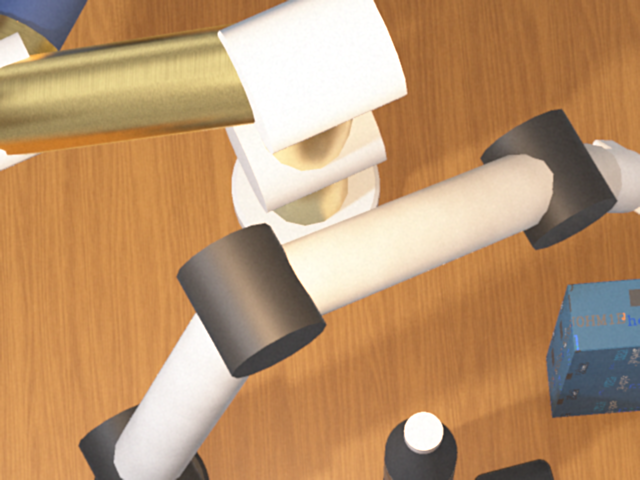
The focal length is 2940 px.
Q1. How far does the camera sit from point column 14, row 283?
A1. 2.59 m.

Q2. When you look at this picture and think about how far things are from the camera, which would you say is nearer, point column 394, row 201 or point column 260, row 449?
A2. Point column 394, row 201.

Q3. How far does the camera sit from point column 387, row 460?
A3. 2.40 m.

